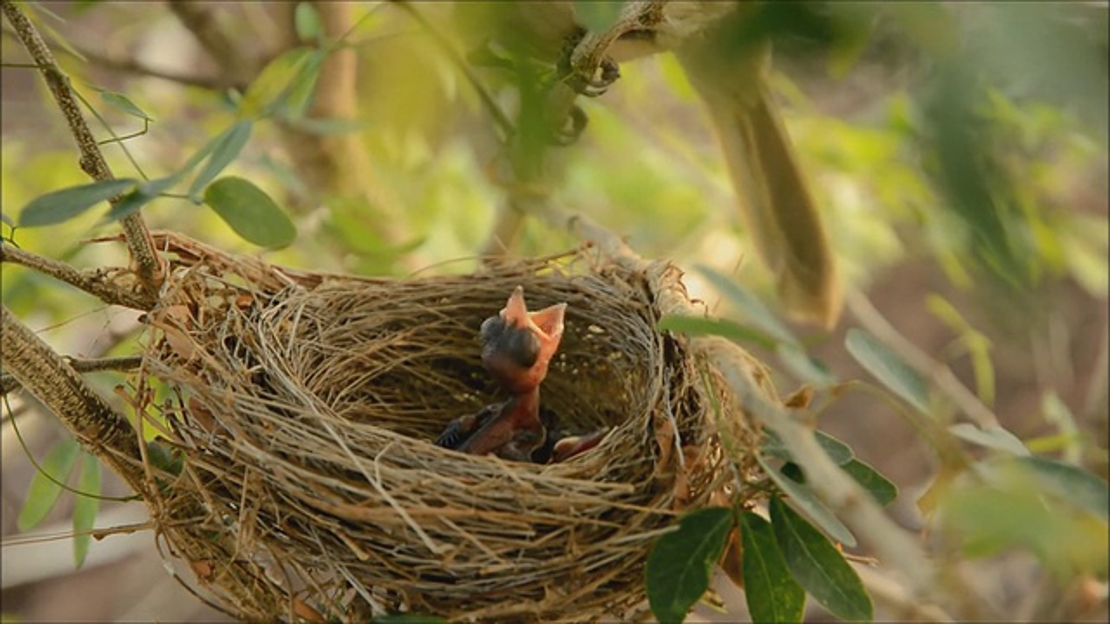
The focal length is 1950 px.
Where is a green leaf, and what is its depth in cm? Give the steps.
Position in the image: (71, 201)
Opposite edges: (19, 219), (137, 181)
Size in the image = √((137 - 19)² + (219 - 181)²) = 124 px
Physical size ≈ 2.6 cm
Distance from the camera = focal length × physical size / size in the image = 1950 × 2.6 / 124 = 40.9 cm
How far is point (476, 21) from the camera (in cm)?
32.8
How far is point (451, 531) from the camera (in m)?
0.44
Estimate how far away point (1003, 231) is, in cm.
27.9
